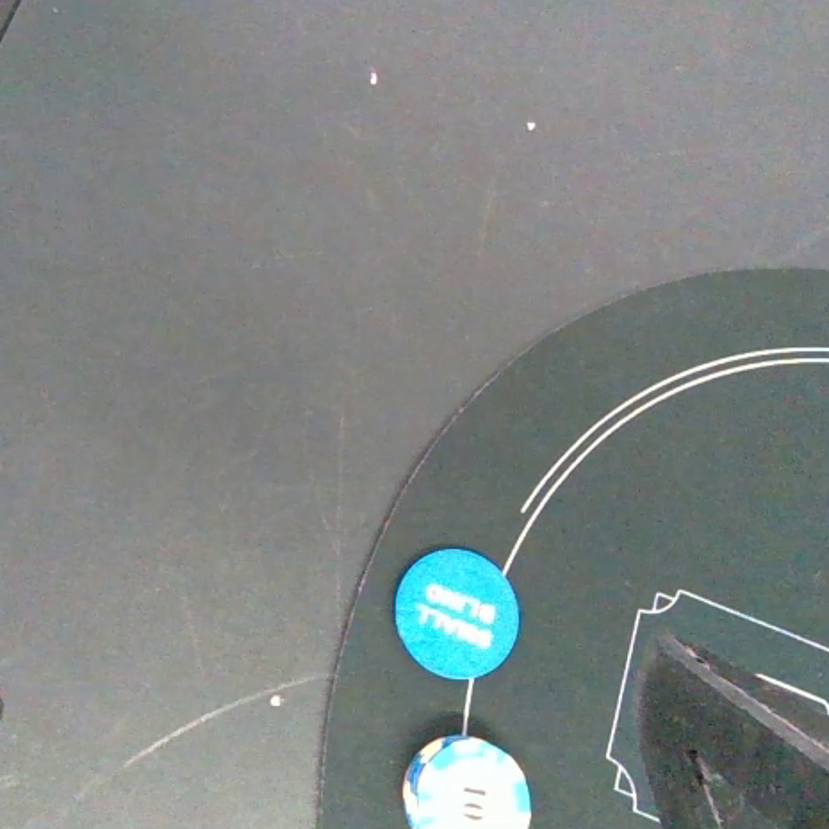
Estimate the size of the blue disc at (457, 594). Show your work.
Actual size ~ 4.7 cm
Edges: (457, 549), (457, 678)
Apparent size = 678 - 549 = 129 px
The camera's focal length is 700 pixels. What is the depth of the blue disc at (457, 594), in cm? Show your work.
Depth = focal length * actual size / apparent size = 700 * 4.7 / 129 = 25.5 cm
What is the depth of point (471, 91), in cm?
36.4
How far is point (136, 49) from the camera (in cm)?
35.4
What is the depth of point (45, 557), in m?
0.27
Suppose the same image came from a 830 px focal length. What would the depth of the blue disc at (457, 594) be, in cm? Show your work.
Depth = focal length * actual size / apparent size = 830 * 4.7 / 129 = 30.2 cm
